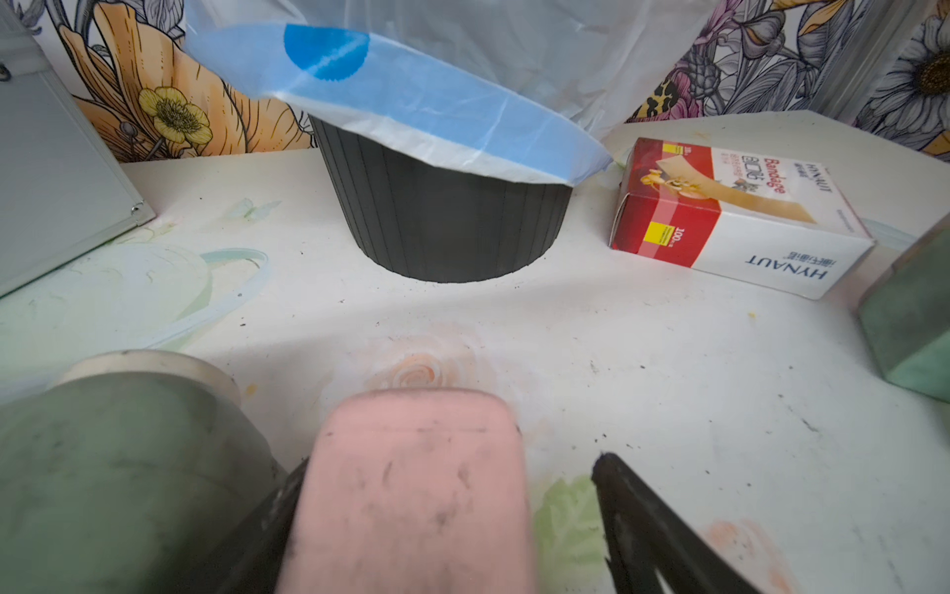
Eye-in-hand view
what correction lines the end effector up with the bandage box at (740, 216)? horizontal and vertical
No need to be exact. 172 millimeters right, then 31 millimeters up
Determine, in the wrist camera frame, whether the TCP must shift up or down to point straight at the bin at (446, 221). up
Is the gripper going to be short of the bin even after moving 200 millimeters in the direction it points? Answer yes or no. no
With respect to the gripper, is the pink sharpener located on the left or on the right? left
How far must the jaws travel forward to reach the level of the bandage box? No need to be exact. 141 millimeters
What lateral offset separates the bin from the gripper's fingertips? No need to be exact. 11 millimeters left
